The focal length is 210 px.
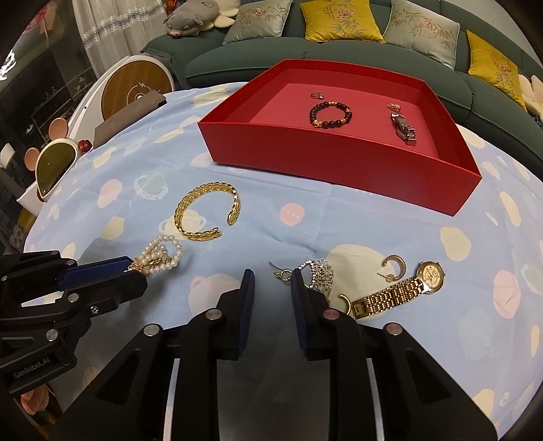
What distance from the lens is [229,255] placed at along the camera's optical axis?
0.469 feet

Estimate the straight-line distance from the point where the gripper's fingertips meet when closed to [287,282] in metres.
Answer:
0.010

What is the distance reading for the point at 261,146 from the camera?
0.531ft

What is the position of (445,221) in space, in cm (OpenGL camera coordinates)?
(14.3, -0.1, -12.8)

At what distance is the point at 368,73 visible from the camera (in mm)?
242

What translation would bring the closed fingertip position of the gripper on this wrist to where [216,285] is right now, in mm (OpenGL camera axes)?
(-38, -7, -2)

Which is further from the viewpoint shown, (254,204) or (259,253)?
(254,204)

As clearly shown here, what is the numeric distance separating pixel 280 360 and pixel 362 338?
0.182 ft

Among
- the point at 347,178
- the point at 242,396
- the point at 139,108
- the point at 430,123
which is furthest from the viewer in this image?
the point at 139,108

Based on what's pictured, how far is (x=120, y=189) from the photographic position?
0.214 meters

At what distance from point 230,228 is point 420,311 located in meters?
0.148

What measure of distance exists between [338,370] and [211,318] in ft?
0.163

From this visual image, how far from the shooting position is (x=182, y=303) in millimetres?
126

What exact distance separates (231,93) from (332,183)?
27.7cm

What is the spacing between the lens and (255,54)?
72.0 centimetres

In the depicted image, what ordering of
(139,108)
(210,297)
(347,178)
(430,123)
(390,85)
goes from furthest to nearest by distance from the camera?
1. (139,108)
2. (390,85)
3. (430,123)
4. (347,178)
5. (210,297)

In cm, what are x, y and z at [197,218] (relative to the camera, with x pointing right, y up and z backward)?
(-6.2, 0.1, -16.7)

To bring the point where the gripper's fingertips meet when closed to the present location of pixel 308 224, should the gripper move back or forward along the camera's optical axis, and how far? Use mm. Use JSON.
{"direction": "forward", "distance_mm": 20}

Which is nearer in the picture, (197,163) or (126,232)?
(126,232)

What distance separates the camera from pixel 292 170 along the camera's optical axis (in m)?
0.172

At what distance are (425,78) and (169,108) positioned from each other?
2.692 ft

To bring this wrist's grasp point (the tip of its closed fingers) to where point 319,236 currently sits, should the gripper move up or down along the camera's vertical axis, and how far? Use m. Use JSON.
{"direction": "up", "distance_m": 0.025}

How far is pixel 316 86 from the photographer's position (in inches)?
11.63

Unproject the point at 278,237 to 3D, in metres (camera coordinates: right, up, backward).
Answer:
(0.005, -0.012, -0.146)

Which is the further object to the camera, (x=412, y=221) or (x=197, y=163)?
(x=197, y=163)

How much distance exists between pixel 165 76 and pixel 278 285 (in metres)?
1.273

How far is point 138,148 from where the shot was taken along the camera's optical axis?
271mm
